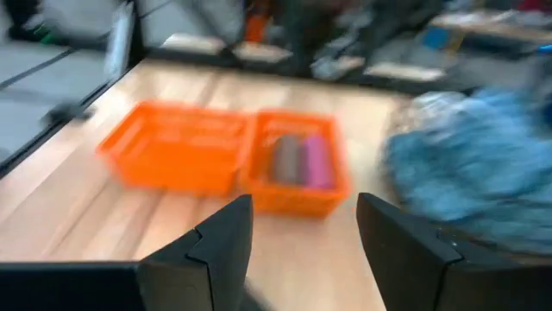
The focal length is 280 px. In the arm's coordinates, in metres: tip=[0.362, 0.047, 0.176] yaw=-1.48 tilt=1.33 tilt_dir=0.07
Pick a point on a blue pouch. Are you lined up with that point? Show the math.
Blue pouch: at (470, 164)
Going straight down, the gripper lands: below the image
Error right in the image ≈ 0.240 m
Error up in the image ≈ 0.197 m
Image right, in the arm's axes = (cos(yaw), sin(yaw)) = (cos(-1.48), sin(-1.48)) = (0.091, -0.996)
Image up, in the arm's axes = (-sin(yaw), cos(yaw)) = (0.996, 0.091)
Move = error right * image right + error up * image up = 0.240 * (0.091, -0.996) + 0.197 * (0.996, 0.091) = (0.218, -0.221) m
Target = tip + move = (0.362, 0.047) + (0.218, -0.221) = (0.580, -0.174) m
Length of the move = sqrt(0.218^2 + (-0.221)^2) = 0.310 m
Lined up (within 0.02 m)? 0.310 >= 0.02, so no
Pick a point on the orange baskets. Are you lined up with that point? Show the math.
Orange baskets: at (222, 155)
Going straight down, the gripper lands: below the image
Error right in the image ≈ -0.074 m
Error up in the image ≈ 0.246 m
Image right, in the arm's axes = (cos(yaw), sin(yaw)) = (cos(-1.48), sin(-1.48)) = (0.091, -0.996)
Image up, in the arm's axes = (-sin(yaw), cos(yaw)) = (0.996, 0.091)
Move = error right * image right + error up * image up = -0.074 * (0.091, -0.996) + 0.246 * (0.996, 0.091) = (0.238, 0.096) m
Target = tip + move = (0.362, 0.047) + (0.238, 0.096) = (0.600, 0.143) m
Length of the move = sqrt(0.238^2 + 0.096^2) = 0.257 m
Lined up (within 0.02 m)? 0.257 >= 0.02, so no
